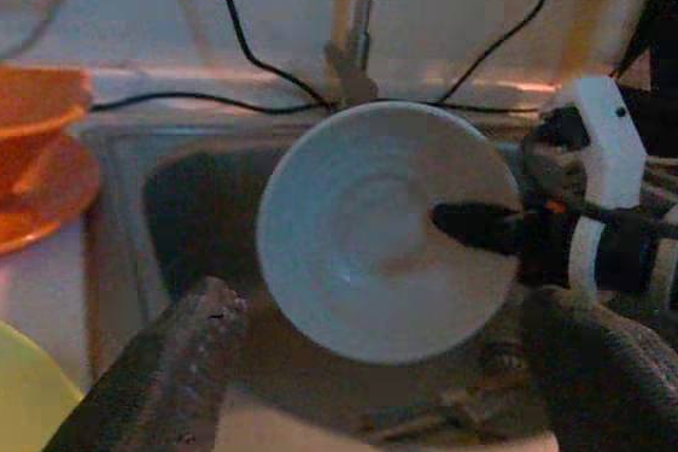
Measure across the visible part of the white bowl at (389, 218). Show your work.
Real size ≈ 15.5 cm
Edge pixels: (389, 103), (389, 362)
Apparent size = 362 - 103 = 259 px
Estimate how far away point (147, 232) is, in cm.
28.5
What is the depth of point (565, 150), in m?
0.242
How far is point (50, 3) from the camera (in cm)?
39.6
